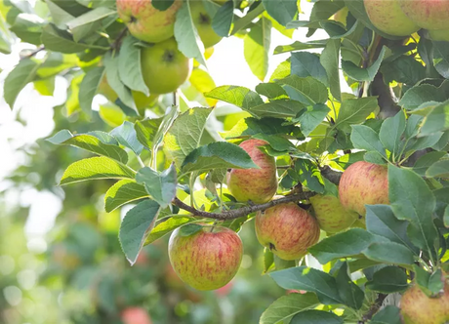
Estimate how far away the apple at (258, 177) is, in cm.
129.8
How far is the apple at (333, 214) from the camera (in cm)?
132.0
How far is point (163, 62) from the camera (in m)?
1.568
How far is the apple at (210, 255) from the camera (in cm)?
128.4
